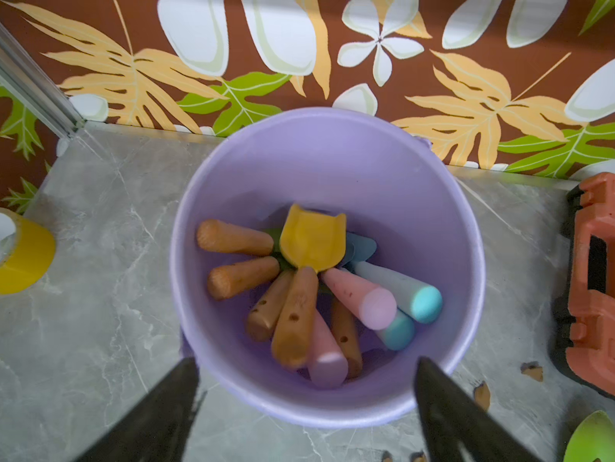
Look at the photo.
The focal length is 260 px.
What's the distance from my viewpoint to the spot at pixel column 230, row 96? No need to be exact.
Roughly 0.38 m.
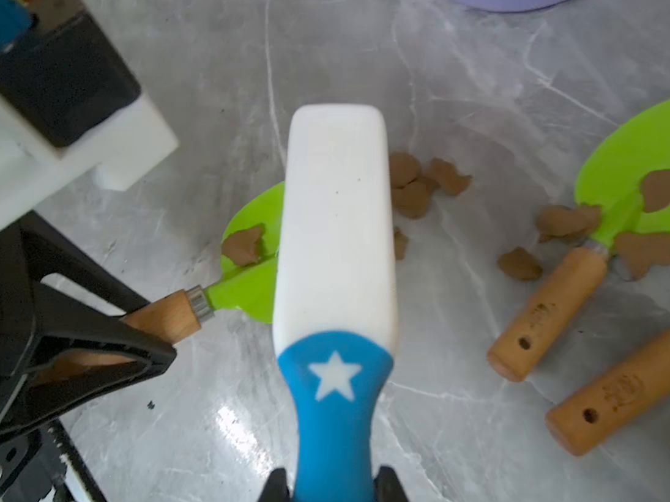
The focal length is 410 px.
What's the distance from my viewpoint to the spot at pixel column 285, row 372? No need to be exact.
Roughly 0.10 m.
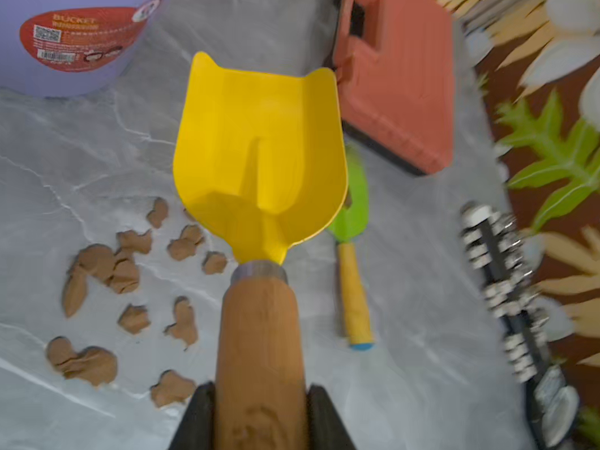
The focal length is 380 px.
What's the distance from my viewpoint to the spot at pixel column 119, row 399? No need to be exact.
Roughly 0.28 m.
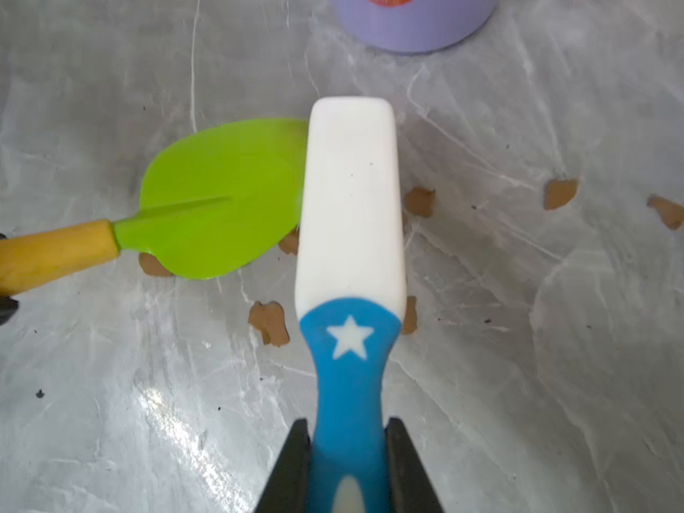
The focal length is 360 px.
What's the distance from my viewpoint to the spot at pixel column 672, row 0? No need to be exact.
Roughly 0.30 m.
